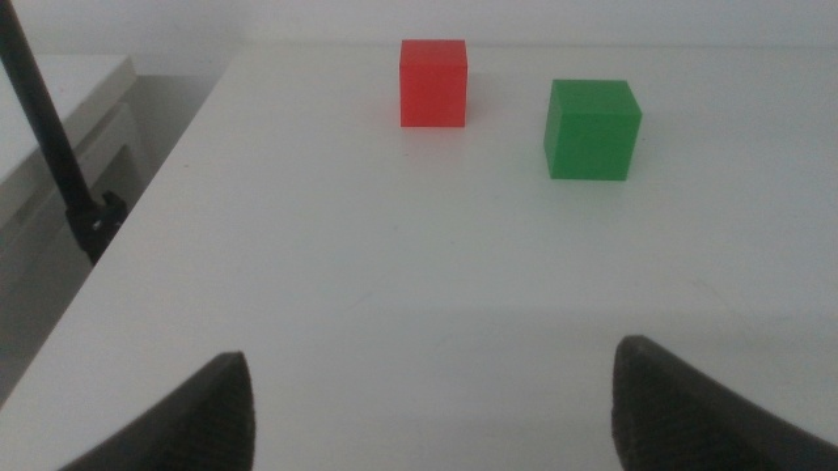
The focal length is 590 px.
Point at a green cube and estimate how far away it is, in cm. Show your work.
Position in the image: (595, 113)
Edge pixels: (591, 178), (594, 80)
Size in the image = sqrt((594 - 591)**2 + (178 - 80)**2) = 98 px
Physical size ~ 6.7 cm
Depth = focal length * physical size / size in the image = 590 * 6.7 / 98 = 40.3 cm
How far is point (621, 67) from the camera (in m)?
0.561
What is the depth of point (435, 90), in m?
0.443
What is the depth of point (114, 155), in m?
0.550
